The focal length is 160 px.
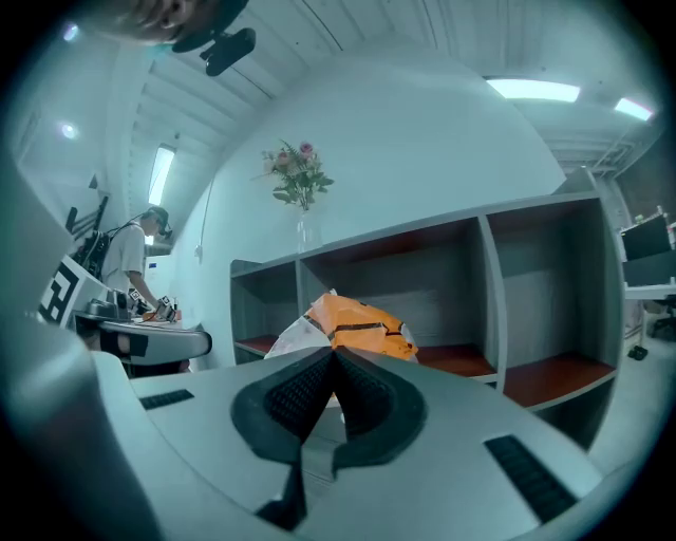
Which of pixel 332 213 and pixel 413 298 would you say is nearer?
pixel 413 298

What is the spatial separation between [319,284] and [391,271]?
164mm

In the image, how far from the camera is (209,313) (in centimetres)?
88.8

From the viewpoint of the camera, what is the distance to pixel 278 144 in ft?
2.253

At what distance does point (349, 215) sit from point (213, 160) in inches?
84.89

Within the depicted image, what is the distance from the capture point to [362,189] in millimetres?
413

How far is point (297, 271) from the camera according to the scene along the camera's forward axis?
31.1cm

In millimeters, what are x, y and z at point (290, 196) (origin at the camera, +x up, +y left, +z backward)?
(185, 120, -373)

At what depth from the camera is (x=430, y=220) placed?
0.199 meters

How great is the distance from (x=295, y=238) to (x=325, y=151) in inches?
13.31

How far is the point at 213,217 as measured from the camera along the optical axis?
1.024m

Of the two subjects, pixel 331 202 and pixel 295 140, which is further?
pixel 295 140

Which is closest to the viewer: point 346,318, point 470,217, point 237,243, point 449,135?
point 346,318

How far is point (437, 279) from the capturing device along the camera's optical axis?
29.7 cm

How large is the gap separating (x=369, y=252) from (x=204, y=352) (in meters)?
0.294

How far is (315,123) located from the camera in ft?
1.849

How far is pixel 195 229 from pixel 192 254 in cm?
25.9

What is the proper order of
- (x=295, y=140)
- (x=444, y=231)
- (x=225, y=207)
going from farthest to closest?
(x=225, y=207) → (x=295, y=140) → (x=444, y=231)

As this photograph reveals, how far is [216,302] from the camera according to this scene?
838mm

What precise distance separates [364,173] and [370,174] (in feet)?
0.060

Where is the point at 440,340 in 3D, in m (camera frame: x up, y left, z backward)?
(-0.146, -0.209, -0.278)

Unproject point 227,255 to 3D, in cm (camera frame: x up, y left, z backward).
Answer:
(8.1, 62.9, -79.8)

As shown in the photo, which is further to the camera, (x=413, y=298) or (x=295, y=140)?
(x=295, y=140)
